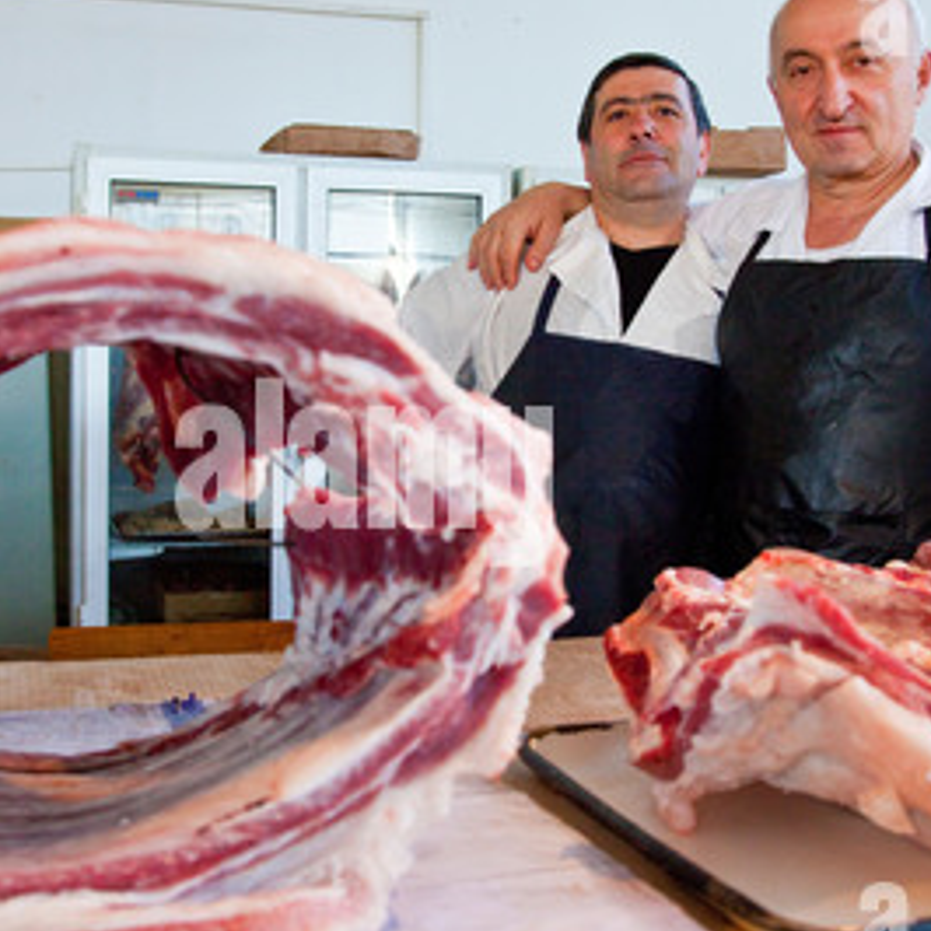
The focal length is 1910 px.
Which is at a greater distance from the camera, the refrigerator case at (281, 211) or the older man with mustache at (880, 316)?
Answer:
The refrigerator case
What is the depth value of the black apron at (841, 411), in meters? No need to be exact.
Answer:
2.18 meters
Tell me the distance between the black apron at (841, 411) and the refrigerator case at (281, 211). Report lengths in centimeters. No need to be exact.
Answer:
157 centimeters
